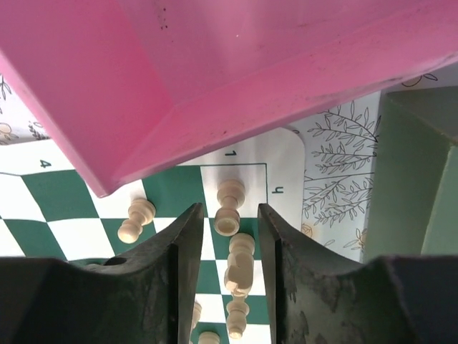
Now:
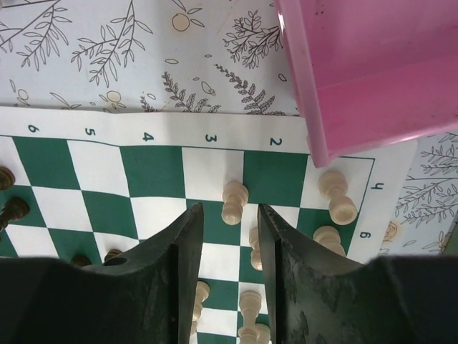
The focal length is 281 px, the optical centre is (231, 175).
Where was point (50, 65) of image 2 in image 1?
out of view
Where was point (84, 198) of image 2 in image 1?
[7, 227]
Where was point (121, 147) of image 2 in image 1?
[22, 176]
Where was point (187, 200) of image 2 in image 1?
[101, 219]
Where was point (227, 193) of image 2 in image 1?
[130, 211]
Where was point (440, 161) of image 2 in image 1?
[333, 159]
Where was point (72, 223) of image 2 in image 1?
[4, 250]
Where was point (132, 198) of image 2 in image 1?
[48, 223]
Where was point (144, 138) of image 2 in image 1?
[42, 165]
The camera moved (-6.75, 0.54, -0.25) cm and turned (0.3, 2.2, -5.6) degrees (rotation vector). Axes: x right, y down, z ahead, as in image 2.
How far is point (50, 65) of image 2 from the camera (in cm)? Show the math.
Match in image 1: out of view, so can't triangulate
Depth: about 15.2 cm
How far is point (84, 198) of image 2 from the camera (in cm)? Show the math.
Match in image 1: (7, 227)
Lens distortion: small
With the camera's turn undone = (7, 227) rotated by (-0.3, -2.2, 5.6) degrees = (-16, 207)
Parallax in x = -16 - 84 = -100 px
Pixels from centre = -16 - 231 = -247 px
Depth = (focal length * move right - pixels from centre * move ahead) / parallax = (281 * (-6.75) - (-247) * (-0.25)) / (-100) = (-1896.75 - 61.75) / (-100) = -1958.5 / (-100) = 19.6 cm
